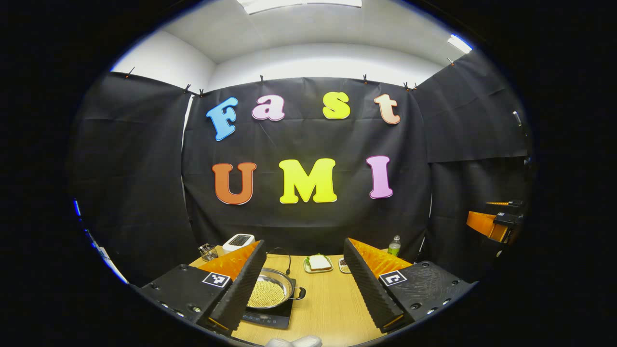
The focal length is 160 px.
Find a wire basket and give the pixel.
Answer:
[208,251]

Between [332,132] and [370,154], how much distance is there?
0.285 metres

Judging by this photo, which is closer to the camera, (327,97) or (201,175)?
(201,175)

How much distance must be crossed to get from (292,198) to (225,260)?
80.0cm

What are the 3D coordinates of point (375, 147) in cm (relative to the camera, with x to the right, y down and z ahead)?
(42.5, -20.5, 89.1)

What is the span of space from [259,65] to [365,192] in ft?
5.019

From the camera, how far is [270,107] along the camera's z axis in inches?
35.89

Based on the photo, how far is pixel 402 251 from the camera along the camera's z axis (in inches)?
31.72

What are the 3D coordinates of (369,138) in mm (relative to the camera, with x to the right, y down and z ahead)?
(390, -268, 894)

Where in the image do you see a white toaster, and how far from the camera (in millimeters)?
(238, 240), 670 millimeters

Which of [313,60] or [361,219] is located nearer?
[361,219]

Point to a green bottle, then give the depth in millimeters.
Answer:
[394, 246], 556 millimeters

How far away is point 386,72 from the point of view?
1.014 m

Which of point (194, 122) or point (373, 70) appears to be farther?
point (373, 70)

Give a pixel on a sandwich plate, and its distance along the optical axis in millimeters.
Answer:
(318,263), 644 millimeters

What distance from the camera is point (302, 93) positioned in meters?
0.932

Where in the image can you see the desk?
(332, 308)

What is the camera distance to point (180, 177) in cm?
78.8

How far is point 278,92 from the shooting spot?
36.40 inches

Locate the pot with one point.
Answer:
[270,291]

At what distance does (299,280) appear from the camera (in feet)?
1.777

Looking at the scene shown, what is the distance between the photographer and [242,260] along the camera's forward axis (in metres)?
0.096

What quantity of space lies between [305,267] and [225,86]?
1.543 metres
